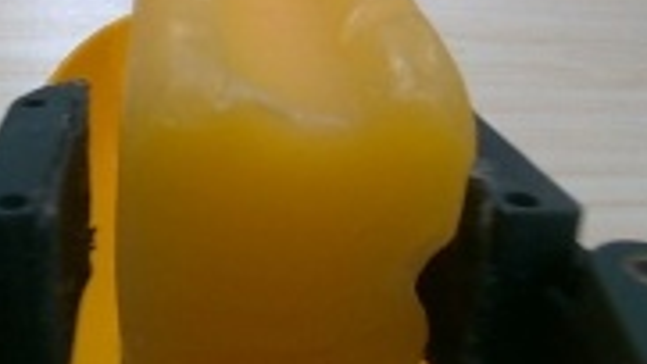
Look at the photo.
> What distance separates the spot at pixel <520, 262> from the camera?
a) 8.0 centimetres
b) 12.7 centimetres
a
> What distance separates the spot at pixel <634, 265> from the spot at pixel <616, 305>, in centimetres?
0.8 centimetres
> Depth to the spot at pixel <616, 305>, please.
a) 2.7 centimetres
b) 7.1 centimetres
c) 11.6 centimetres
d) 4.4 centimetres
b
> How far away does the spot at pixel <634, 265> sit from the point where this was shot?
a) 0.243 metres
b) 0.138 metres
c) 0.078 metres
c
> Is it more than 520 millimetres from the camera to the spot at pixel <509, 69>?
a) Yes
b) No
b
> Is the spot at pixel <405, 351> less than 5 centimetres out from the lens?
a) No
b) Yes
a
